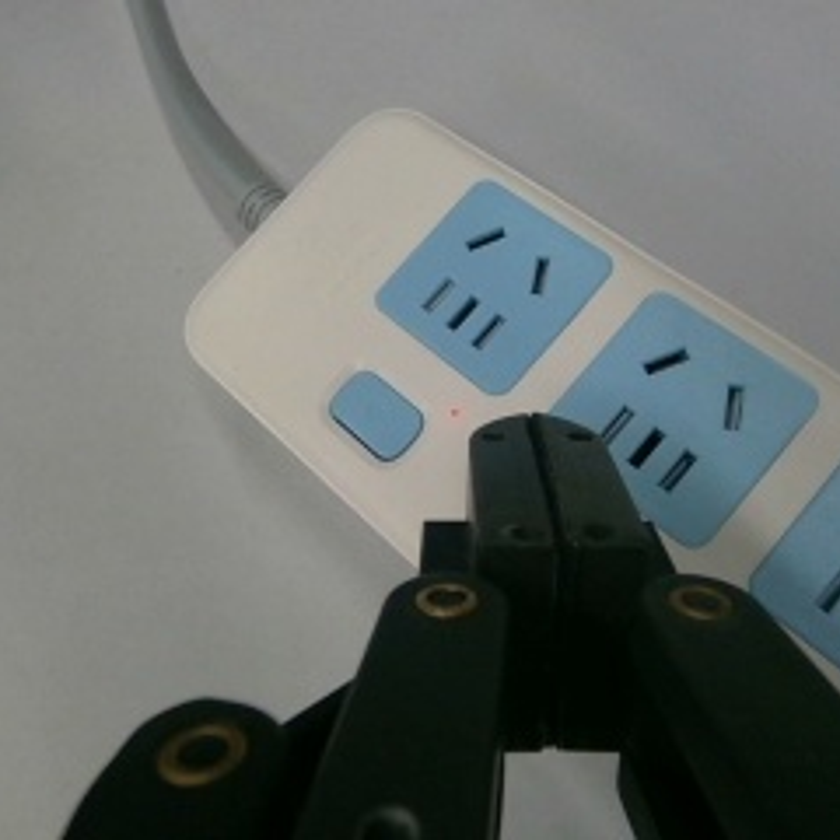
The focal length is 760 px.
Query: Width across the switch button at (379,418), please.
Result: roughly 0.5 inches
